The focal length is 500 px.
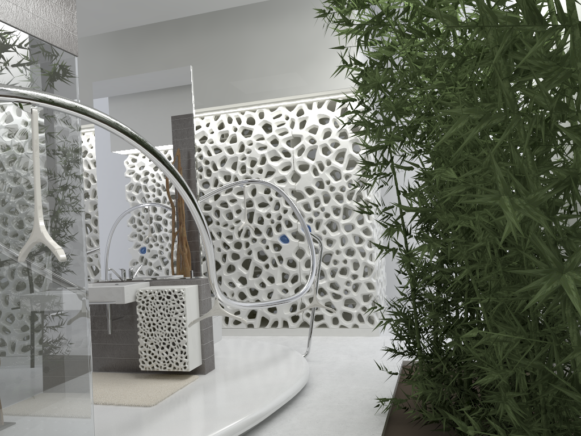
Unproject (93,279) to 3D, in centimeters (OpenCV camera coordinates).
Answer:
(-299, 93, 766)

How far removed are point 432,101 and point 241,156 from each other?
4.70 metres

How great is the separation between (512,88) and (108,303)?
3833 mm

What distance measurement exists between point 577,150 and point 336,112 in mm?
5238

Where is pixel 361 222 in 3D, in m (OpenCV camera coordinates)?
(1.07, 0.07, 7.64)

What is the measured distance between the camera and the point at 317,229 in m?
7.87

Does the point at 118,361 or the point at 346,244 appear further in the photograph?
the point at 346,244

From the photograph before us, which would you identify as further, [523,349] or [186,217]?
[186,217]

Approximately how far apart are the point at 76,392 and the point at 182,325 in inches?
65.2

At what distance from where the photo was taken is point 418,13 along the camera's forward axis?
2647 mm

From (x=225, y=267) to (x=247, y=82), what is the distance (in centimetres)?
253

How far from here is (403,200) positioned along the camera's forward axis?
857 centimetres

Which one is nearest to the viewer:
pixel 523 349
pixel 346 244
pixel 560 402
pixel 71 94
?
pixel 560 402

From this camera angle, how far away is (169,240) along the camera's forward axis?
4773 mm

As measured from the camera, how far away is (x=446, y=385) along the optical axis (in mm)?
3212

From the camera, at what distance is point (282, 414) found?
12.6ft

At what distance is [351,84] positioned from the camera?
6.16 m

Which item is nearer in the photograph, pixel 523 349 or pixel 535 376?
pixel 523 349

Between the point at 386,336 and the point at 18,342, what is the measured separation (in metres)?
4.67

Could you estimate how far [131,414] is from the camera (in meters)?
3.58

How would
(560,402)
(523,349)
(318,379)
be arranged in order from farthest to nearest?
(318,379), (523,349), (560,402)

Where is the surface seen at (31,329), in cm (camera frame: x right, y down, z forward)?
(-137, 59, 266)

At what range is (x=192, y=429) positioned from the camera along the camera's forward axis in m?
3.23
